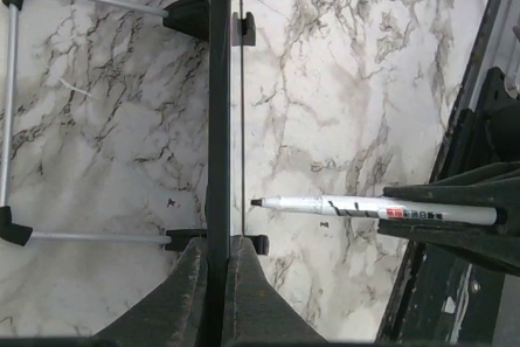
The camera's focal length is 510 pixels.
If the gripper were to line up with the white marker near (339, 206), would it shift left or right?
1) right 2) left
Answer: 1) right
